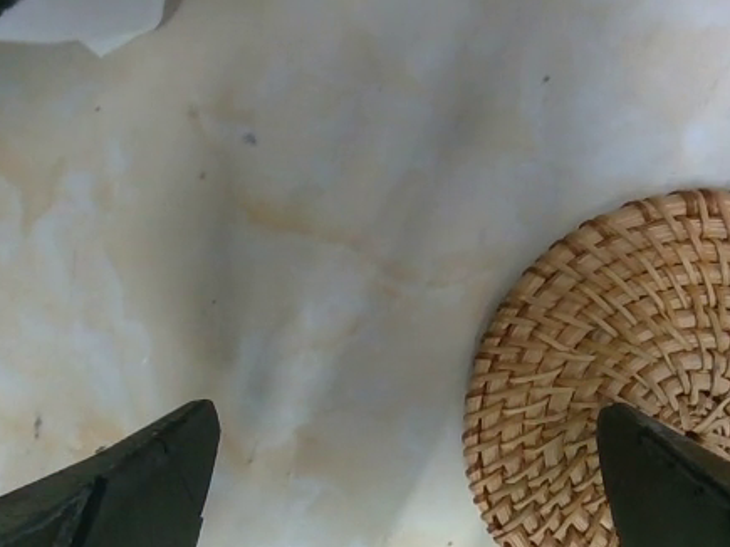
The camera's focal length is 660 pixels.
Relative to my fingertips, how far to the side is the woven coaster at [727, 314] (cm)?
7.1 centimetres right
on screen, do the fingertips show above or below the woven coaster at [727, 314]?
below
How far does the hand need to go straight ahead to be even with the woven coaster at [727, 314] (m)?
approximately 0.016 metres
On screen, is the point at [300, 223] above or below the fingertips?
above
